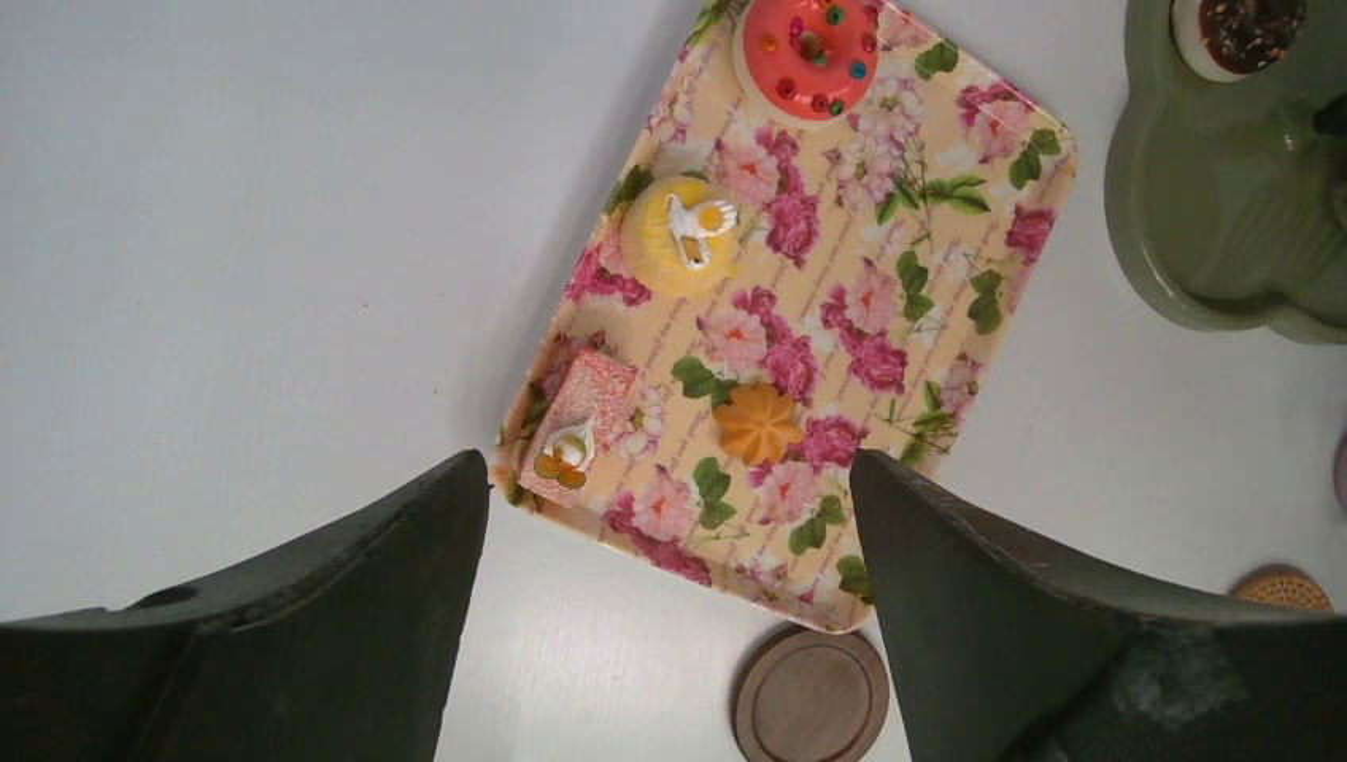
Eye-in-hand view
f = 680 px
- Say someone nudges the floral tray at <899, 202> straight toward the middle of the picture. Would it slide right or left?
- Left.
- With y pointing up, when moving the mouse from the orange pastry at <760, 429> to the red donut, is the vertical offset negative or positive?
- Positive.
